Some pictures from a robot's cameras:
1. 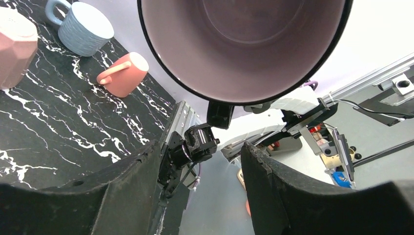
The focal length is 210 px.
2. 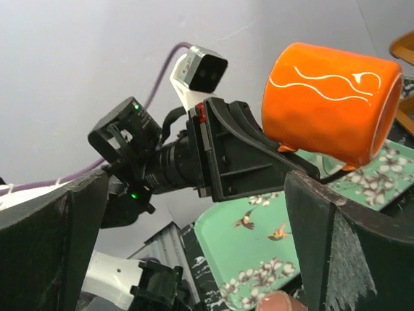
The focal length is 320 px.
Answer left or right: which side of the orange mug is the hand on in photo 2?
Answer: left
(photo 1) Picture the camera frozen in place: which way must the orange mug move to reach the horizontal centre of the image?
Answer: right
